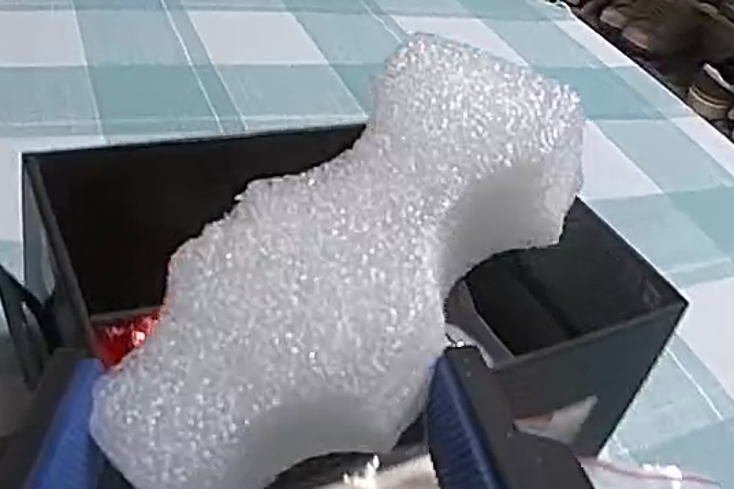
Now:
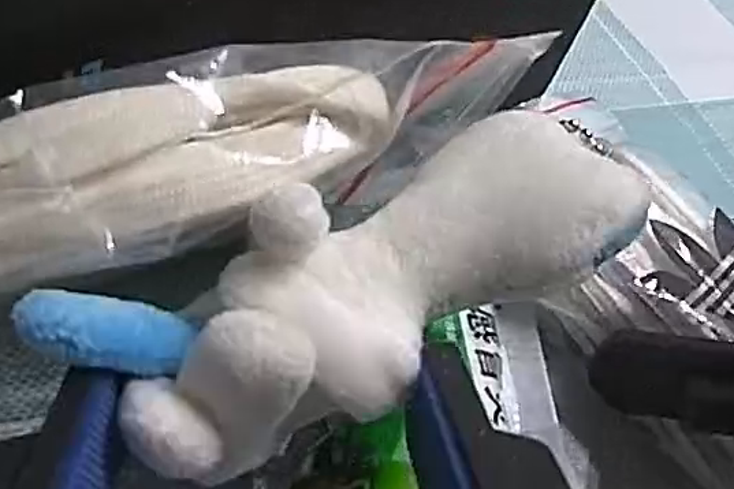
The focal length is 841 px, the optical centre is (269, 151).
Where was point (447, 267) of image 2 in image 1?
out of view
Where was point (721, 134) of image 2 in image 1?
out of view
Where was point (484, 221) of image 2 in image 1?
out of view
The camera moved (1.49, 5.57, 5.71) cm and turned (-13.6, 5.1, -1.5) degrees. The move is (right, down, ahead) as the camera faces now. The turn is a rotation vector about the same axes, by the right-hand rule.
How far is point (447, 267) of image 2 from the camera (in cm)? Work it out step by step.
Same point in image 1: out of view, so can't triangulate
Estimated depth: about 12.6 cm
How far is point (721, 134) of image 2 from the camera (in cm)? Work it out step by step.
Same point in image 1: out of view, so can't triangulate
Estimated depth: about 26.7 cm
